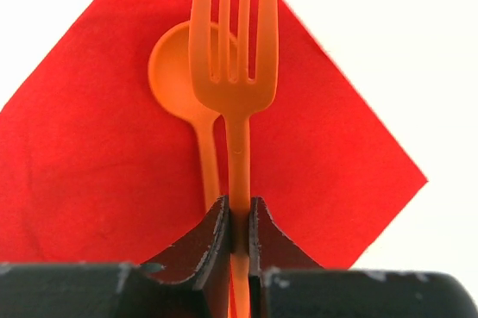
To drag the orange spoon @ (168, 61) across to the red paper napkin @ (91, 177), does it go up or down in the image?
down
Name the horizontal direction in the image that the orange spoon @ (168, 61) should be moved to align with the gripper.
right
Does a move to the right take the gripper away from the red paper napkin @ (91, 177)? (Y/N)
Y
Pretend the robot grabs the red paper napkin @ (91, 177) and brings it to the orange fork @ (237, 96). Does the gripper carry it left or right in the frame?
right
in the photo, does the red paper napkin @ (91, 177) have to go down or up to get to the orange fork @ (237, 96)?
up
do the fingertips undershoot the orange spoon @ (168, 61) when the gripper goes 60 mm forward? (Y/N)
N
